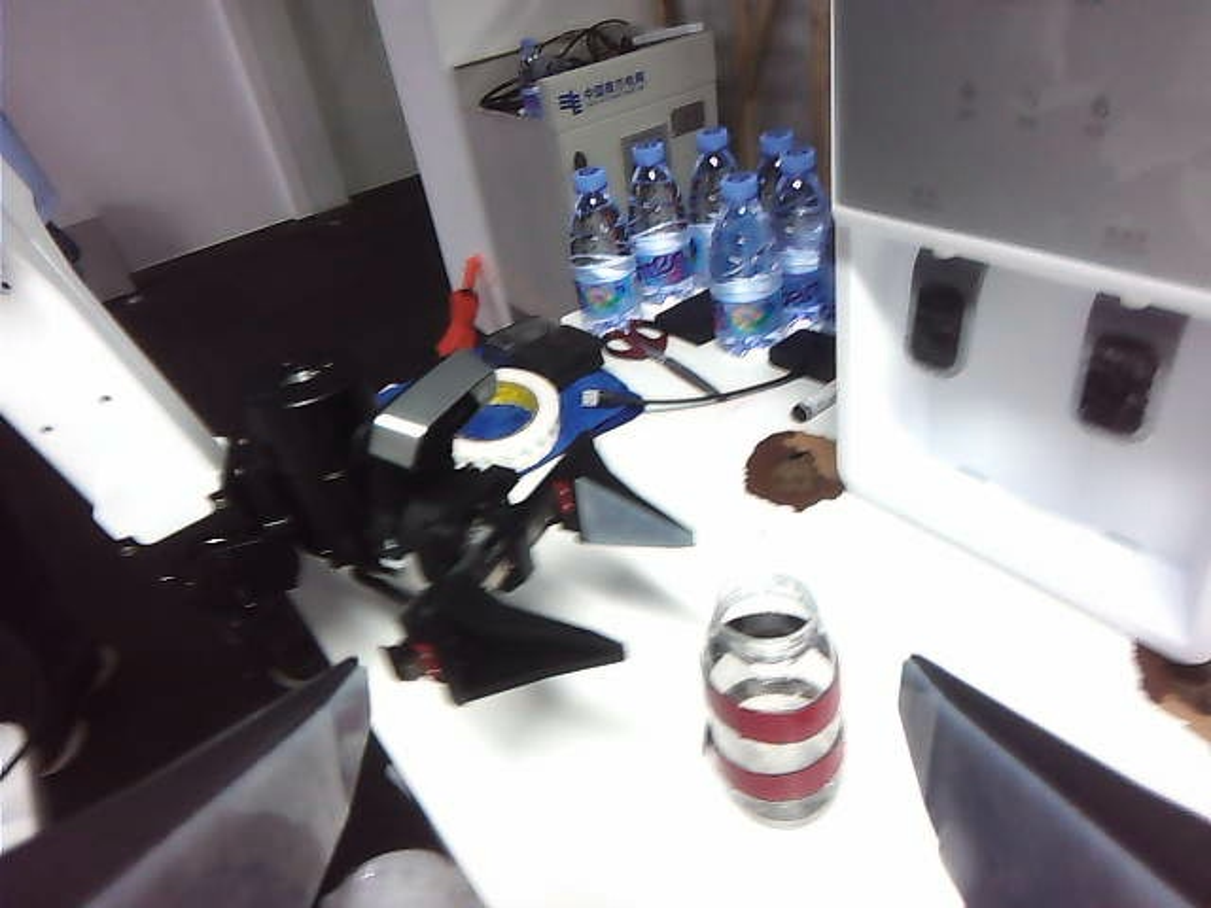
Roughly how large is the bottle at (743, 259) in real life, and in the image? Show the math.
Actual size ≈ 16.2 cm
Edges: (739, 172), (749, 348)
Apparent size = √((749 - 739)² + (348 - 172)²) = 176 px
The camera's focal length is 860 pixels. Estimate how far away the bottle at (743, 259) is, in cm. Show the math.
Depth = focal length × actual size / apparent size = 860 × 16.2 / 176 = 79.2 cm
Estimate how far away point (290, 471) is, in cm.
43.1
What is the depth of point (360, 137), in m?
3.895
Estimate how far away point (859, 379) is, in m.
0.595
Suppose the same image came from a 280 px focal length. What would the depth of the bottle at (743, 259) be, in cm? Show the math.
Depth = focal length × actual size / apparent size = 280 × 16.2 / 176 = 25.8 cm
